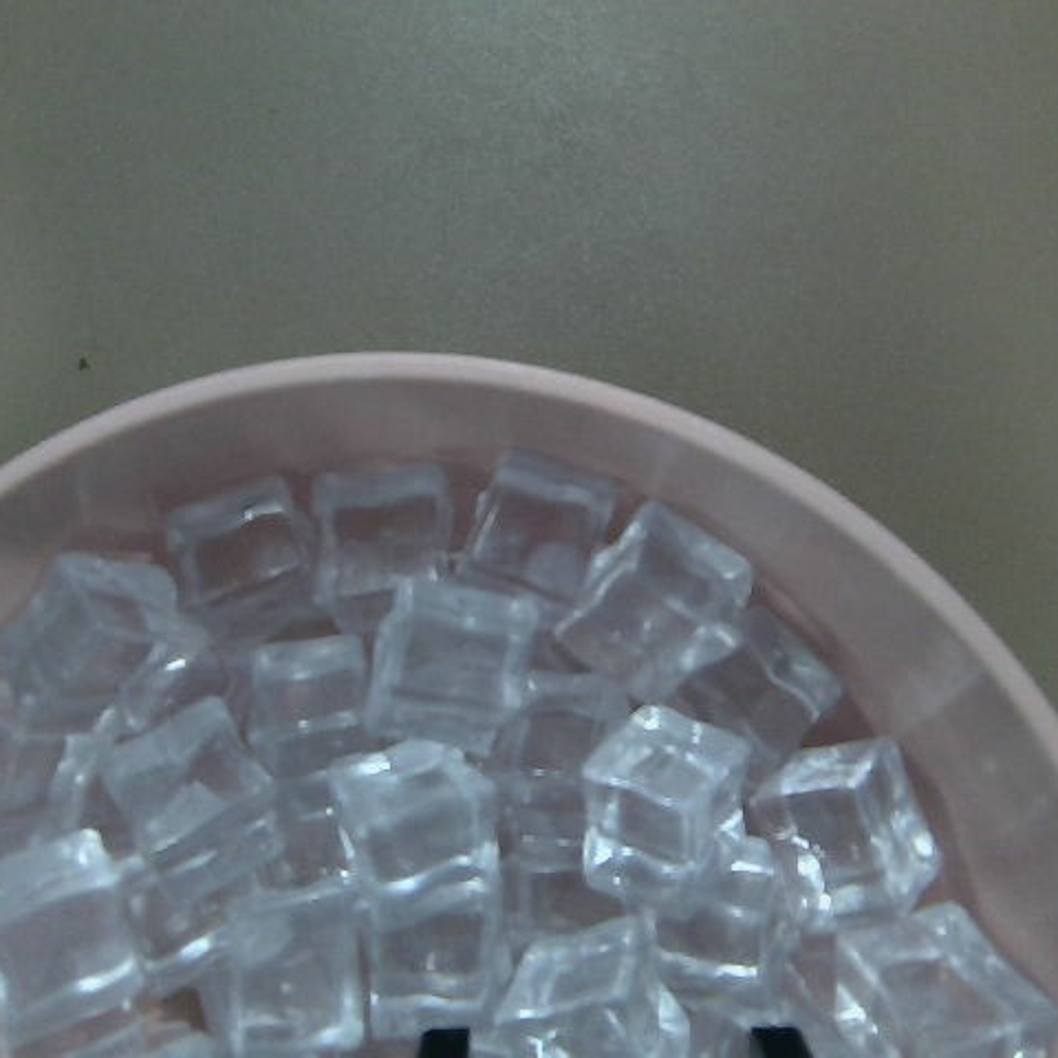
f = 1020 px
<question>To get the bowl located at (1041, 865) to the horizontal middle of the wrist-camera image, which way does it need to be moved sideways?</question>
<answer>left</answer>
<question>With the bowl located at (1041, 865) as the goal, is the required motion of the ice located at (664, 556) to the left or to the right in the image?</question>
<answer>right</answer>
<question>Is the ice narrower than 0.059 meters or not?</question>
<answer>Yep</answer>
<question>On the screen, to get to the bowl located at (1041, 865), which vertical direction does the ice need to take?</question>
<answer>down</answer>
